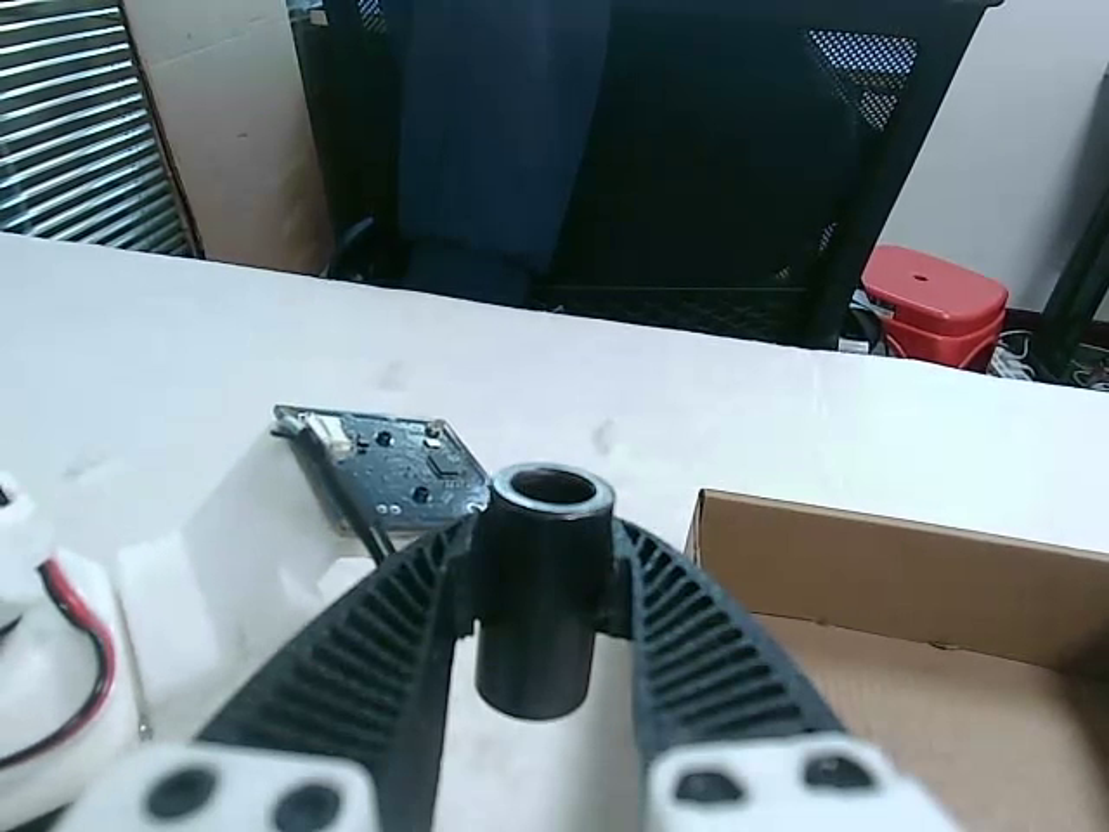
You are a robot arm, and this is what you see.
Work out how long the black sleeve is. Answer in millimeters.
Approx. 41 millimetres
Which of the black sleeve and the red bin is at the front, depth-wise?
The black sleeve
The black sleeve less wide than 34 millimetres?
Yes
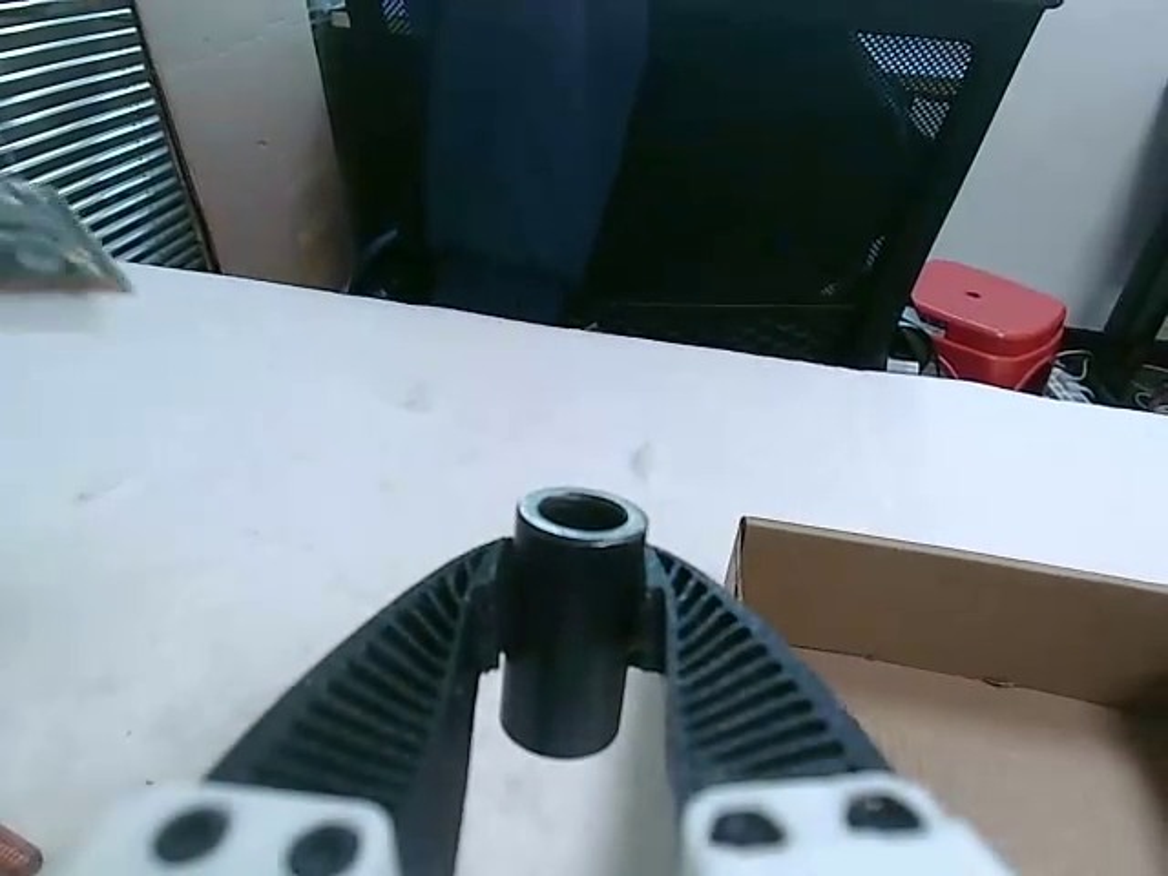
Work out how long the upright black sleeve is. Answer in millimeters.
Approx. 42 millimetres
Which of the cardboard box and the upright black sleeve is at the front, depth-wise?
The upright black sleeve
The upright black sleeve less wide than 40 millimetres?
Yes
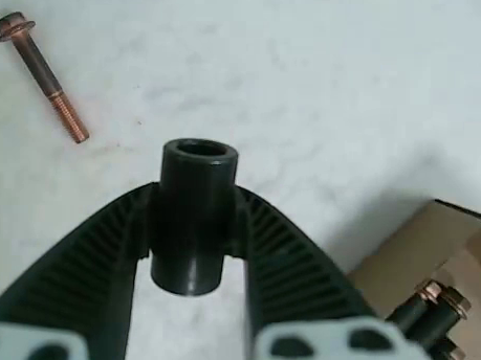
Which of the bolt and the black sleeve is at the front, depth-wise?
The black sleeve
